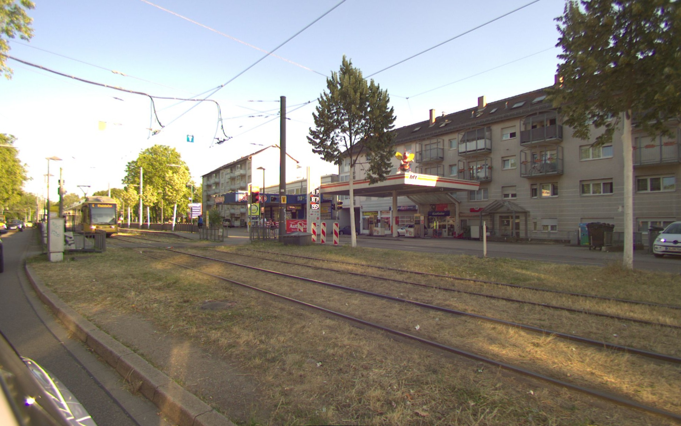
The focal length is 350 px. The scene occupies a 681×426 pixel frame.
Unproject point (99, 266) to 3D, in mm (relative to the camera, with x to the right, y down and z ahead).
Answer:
(-6973, 1577, 10455)

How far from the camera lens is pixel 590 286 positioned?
7.40m

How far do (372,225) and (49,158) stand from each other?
27989 millimetres

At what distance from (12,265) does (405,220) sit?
39411mm

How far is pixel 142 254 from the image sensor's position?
1485cm

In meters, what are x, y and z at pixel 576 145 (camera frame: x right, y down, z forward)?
(20.92, -5.63, 30.66)

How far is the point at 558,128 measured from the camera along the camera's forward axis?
102 ft

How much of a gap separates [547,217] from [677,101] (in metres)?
27.9

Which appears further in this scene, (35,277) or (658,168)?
(658,168)

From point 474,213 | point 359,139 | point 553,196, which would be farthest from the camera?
point 474,213

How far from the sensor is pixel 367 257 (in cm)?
1306

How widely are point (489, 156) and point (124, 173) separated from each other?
2646 inches

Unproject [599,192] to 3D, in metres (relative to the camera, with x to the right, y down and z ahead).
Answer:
(22.21, -1.54, 29.68)

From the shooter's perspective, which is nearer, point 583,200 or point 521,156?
point 583,200

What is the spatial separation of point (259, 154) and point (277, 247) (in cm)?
6286

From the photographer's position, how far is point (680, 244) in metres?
13.6

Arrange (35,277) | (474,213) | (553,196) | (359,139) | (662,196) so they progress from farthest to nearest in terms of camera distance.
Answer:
(474,213) > (553,196) > (662,196) > (359,139) > (35,277)

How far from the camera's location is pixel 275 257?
46.2 ft

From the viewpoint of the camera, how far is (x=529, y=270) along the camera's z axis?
30.7 ft

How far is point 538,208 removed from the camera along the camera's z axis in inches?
1299

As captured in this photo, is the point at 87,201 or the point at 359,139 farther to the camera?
the point at 87,201

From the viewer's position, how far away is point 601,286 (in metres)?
7.37

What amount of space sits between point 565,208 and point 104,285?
3468cm
